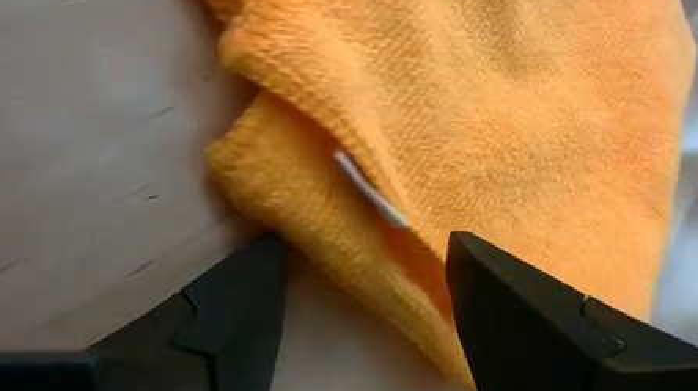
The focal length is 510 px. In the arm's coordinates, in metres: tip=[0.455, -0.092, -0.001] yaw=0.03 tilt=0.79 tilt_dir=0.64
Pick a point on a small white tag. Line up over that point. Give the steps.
Small white tag: at (370, 189)
Spot straight below the gripper: (364, 255)
Gap right in the picture ≈ -0.001 m
Gap up in the picture ≈ 0.015 m
Picture right, in the arm's axes = (cos(yaw), sin(yaw)) = (cos(0.03), sin(0.03)) = (1.000, 0.030)
Picture up, in the arm's axes = (-sin(yaw), cos(yaw)) = (-0.030, 1.000)
Move = gap right · picture right + gap up · picture up = -0.001 · (1.000, 0.030) + 0.015 · (-0.030, 1.000) = (-0.001, 0.015) m
Target = tip + move = (0.455, -0.092) + (-0.001, 0.015) = (0.454, -0.077) m
Distance to move = √((-0.001)² + 0.015²) = 0.015 m
Already lined up (within 0.02 m)? 0.015 < 0.02, so yes
